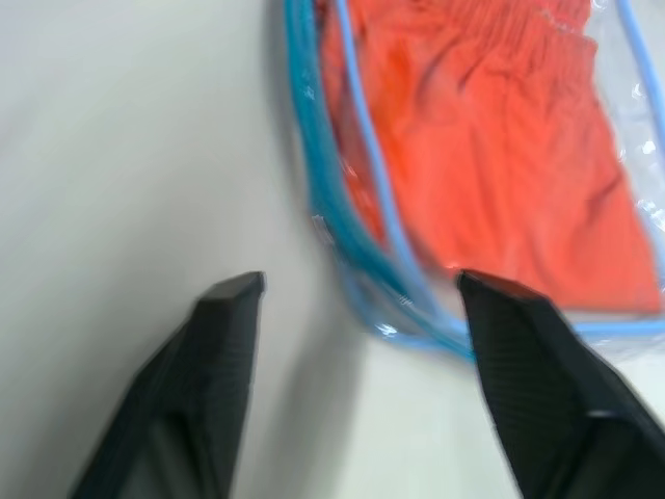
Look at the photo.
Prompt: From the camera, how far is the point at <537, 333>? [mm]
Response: Maybe 68 mm.

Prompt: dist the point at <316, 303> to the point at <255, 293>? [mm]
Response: Looks like 47 mm.

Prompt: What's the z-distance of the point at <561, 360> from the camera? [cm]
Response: It's about 6.5 cm away.

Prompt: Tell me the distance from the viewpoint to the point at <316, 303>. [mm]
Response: Somewhere near 140 mm.

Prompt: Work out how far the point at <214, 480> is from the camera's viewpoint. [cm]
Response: It's 6.8 cm away.

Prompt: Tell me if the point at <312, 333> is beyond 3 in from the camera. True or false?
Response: true

